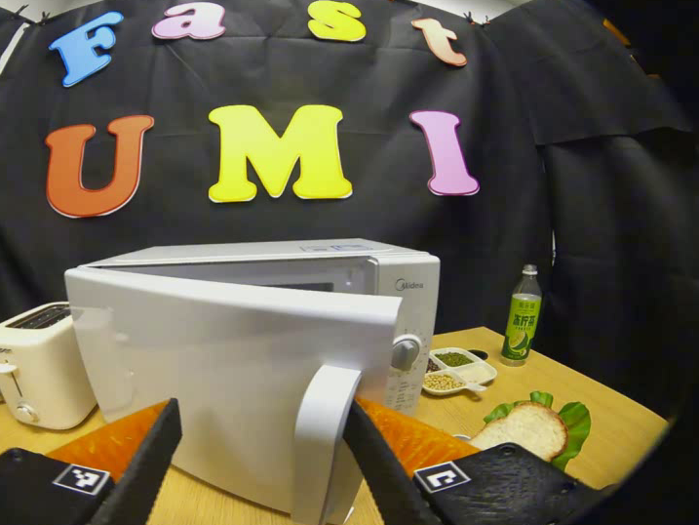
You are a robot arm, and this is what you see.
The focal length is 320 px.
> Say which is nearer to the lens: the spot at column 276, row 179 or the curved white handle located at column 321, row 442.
The curved white handle located at column 321, row 442
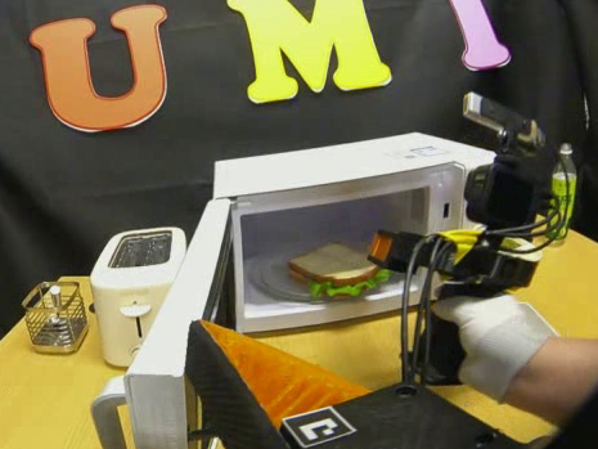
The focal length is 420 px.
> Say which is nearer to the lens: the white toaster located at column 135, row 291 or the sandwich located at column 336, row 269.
The white toaster
